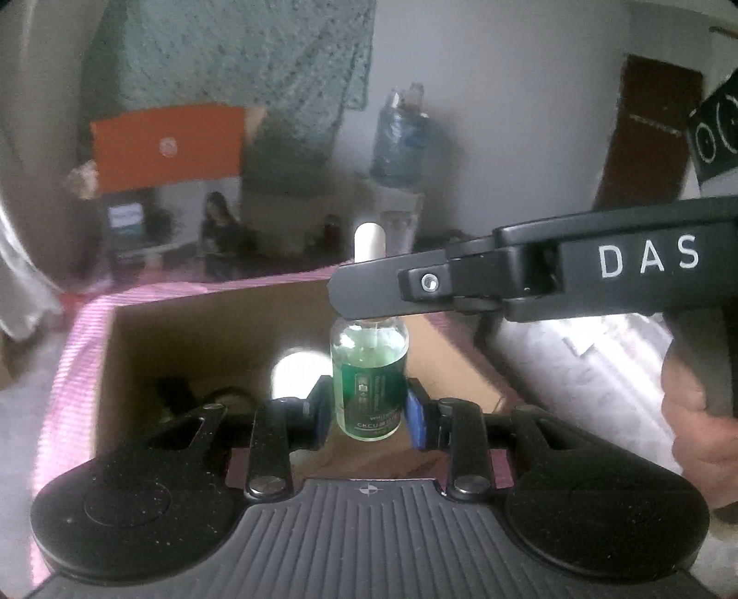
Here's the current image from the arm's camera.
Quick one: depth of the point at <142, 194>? Approximately 755 mm
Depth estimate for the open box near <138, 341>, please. Approximately 296 mm
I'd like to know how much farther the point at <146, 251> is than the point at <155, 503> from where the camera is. Approximately 805 mm
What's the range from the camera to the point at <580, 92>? Approximately 1791 mm
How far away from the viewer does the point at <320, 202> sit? Approximately 1656 mm
